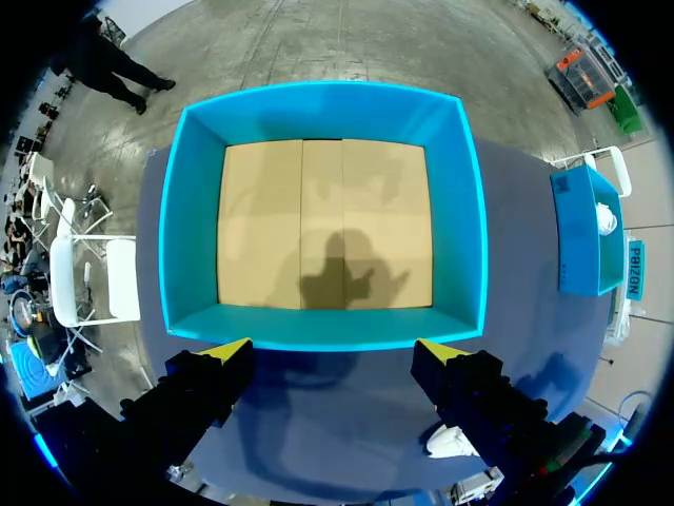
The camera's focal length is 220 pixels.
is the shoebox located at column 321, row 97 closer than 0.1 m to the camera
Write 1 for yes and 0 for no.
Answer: 0
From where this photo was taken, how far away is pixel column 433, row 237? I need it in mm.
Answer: ~336 mm
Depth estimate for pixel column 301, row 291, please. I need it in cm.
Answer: ~34.0 cm
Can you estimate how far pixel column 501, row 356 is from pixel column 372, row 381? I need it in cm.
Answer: ~29.6 cm
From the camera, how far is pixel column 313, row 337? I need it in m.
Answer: ~0.223 m
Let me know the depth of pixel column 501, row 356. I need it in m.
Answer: ~0.347 m
